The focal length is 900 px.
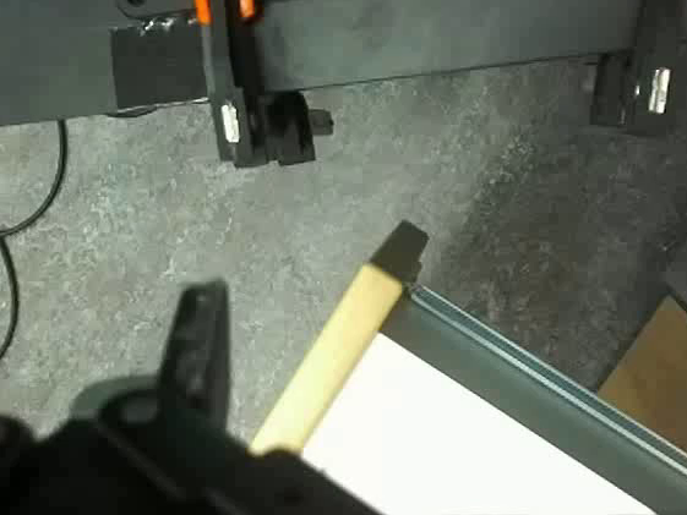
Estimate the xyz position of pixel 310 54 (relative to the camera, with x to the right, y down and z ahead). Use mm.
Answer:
(-17, -102, 445)

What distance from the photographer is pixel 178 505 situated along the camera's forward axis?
0.323ft

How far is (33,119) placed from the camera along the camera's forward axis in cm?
47.3

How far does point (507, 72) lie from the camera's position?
1.14 meters

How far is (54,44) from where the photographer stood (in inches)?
18.20

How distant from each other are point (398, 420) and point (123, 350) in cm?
96.6

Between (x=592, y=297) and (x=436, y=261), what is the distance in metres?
0.20

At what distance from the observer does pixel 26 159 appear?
1.28 m

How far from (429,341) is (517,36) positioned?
15.7 cm

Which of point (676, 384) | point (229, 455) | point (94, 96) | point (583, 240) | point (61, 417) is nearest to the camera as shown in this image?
point (229, 455)

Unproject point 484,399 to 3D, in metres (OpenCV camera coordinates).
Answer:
(0.058, 0.058, 0.381)

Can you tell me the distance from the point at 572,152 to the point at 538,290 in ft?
0.60

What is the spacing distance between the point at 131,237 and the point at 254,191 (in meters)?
0.19

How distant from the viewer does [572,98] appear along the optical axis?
113.6cm

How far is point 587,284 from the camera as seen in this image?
1168 millimetres

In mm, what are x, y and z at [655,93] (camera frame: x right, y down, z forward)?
(141, -75, 413)

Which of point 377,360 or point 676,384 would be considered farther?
point 676,384

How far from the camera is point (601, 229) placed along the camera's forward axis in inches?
45.46

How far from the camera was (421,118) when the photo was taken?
1169mm

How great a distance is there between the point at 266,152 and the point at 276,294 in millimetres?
792

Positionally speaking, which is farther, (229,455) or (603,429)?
(603,429)

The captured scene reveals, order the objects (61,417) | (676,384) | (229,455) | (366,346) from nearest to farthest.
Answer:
(229,455)
(366,346)
(676,384)
(61,417)

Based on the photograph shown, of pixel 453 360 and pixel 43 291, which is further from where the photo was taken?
pixel 43 291
